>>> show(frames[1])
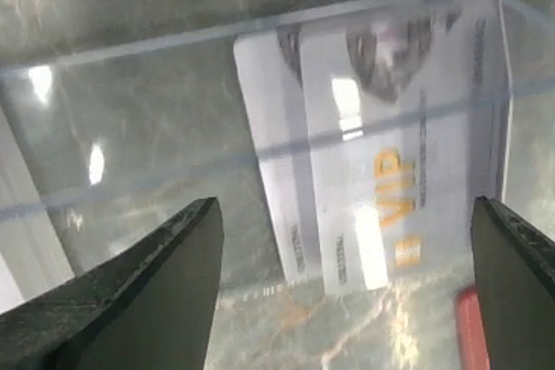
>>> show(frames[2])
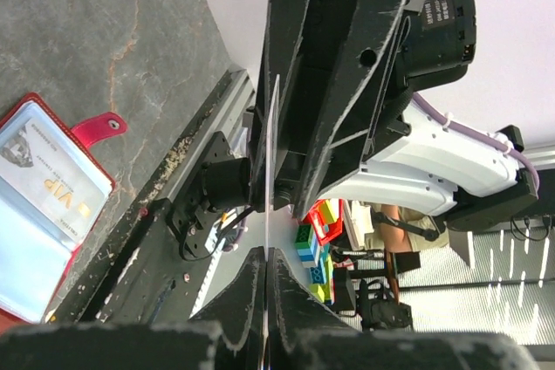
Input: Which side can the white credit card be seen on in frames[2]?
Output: left
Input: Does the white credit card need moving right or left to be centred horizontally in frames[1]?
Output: left
